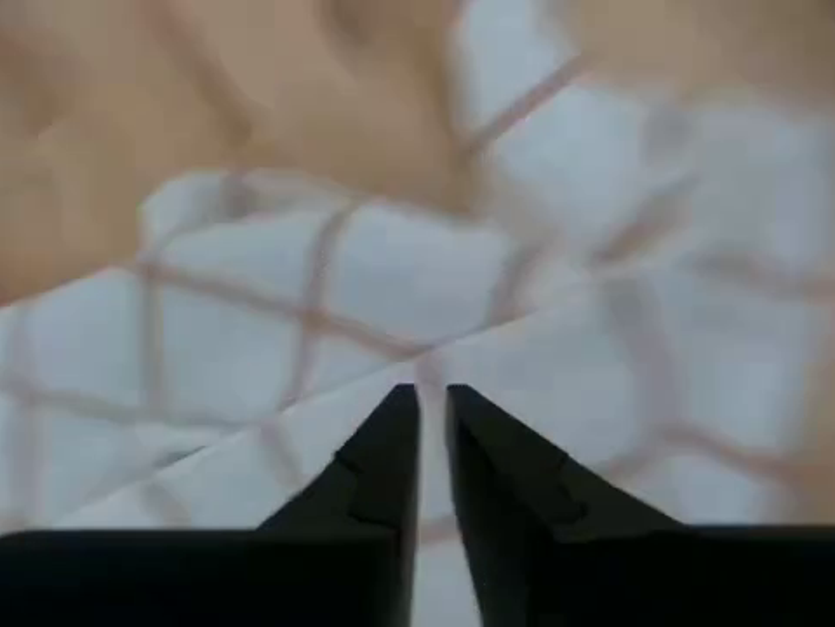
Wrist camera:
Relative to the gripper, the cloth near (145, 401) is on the left.
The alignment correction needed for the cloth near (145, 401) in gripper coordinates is 9.8 cm to the left and 4.6 cm down.
